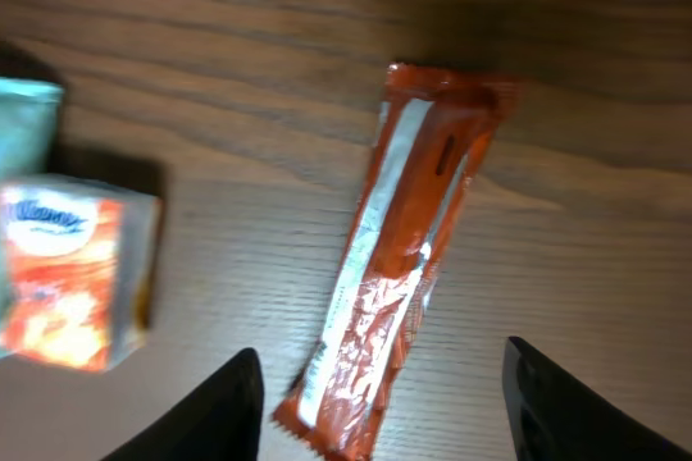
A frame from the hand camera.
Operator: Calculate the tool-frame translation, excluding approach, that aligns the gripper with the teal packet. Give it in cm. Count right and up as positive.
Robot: (-14.5, 4.8)
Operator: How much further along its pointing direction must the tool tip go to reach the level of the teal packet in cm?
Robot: 9.8
